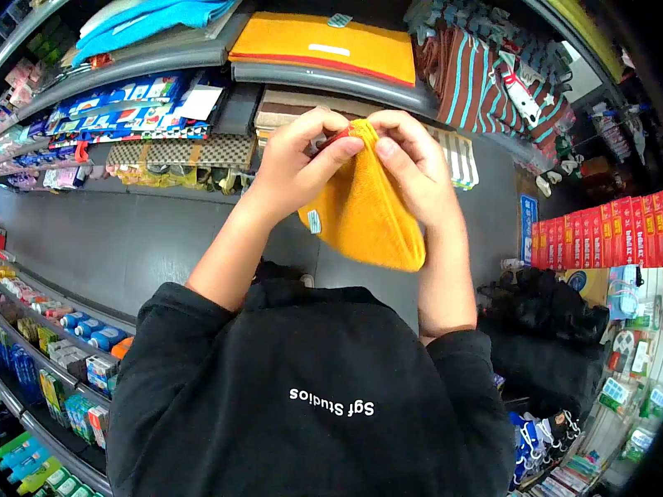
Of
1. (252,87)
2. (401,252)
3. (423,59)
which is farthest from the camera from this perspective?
(252,87)

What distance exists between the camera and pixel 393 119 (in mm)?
199

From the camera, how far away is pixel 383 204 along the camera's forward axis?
0.231m

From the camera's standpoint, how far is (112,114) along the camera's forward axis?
482 mm

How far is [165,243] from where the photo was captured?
1.471 m

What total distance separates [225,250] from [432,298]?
256 millimetres

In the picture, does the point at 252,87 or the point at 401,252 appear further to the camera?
the point at 252,87

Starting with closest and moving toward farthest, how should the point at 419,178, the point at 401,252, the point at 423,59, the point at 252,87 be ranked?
the point at 419,178 → the point at 401,252 → the point at 423,59 → the point at 252,87

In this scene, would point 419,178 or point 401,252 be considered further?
point 401,252

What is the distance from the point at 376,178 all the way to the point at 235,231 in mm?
146

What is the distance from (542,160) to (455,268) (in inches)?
98.71

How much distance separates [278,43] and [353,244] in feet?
1.306

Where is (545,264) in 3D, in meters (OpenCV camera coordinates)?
(1.690, 0.109, 1.473)

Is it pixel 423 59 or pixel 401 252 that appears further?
pixel 423 59

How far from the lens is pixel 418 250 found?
26.9cm

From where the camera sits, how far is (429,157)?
0.661ft

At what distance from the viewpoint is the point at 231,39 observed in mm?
324

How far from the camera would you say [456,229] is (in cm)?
24.0

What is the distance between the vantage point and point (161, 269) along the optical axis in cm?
145.1

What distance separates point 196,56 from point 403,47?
409mm

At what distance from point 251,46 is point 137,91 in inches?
12.99

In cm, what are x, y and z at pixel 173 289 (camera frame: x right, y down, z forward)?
(-18.8, 4.9, 25.9)

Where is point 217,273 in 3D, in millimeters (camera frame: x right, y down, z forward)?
(-126, 27, 263)
